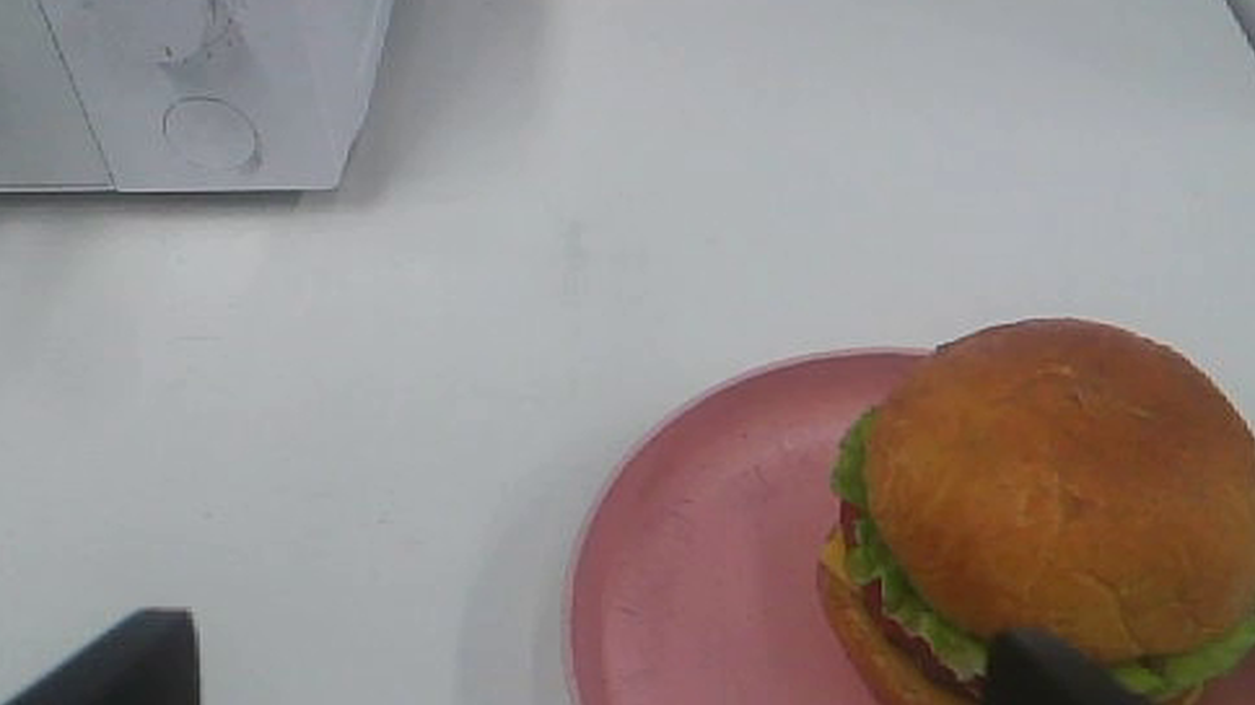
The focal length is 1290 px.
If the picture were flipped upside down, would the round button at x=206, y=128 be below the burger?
Yes
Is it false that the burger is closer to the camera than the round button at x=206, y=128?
No
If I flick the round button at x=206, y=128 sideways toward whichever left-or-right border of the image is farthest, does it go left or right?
Right
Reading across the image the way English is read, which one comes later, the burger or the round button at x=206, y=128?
The burger
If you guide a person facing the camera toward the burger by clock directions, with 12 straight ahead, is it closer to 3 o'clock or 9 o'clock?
9 o'clock
